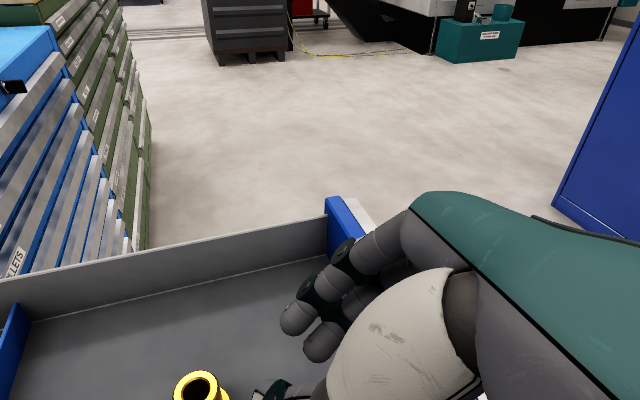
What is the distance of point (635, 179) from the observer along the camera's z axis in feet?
5.617

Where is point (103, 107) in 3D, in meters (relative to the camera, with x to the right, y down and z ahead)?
(-0.780, -0.333, 1.359)

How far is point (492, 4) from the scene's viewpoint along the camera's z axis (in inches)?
183.60

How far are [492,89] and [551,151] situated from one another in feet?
4.272

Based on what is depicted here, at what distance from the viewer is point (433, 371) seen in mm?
78

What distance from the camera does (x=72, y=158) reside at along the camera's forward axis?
868 millimetres

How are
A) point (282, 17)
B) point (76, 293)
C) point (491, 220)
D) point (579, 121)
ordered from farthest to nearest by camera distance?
point (282, 17) → point (579, 121) → point (76, 293) → point (491, 220)

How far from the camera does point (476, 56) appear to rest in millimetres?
4513

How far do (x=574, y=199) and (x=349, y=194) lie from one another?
1204mm

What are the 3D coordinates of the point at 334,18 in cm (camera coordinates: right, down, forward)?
(25.7, -321.1, 667.6)

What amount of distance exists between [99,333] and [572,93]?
4473 mm

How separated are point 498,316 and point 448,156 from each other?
2.713m

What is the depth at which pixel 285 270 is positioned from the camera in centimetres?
36.4

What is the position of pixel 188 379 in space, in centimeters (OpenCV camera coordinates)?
(-8.3, 11.4, 24.0)

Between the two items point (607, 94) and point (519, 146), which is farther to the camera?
point (519, 146)

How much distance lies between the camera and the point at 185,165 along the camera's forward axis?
8.068ft

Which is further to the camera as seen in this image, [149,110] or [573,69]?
[573,69]

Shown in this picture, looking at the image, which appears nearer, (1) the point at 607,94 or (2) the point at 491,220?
(2) the point at 491,220

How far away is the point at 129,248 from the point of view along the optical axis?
3.879ft

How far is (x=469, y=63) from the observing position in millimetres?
4506

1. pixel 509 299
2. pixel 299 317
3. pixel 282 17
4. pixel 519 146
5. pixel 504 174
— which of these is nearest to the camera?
pixel 509 299

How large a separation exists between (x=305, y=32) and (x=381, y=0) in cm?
118.8

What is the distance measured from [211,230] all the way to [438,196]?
1.915 metres
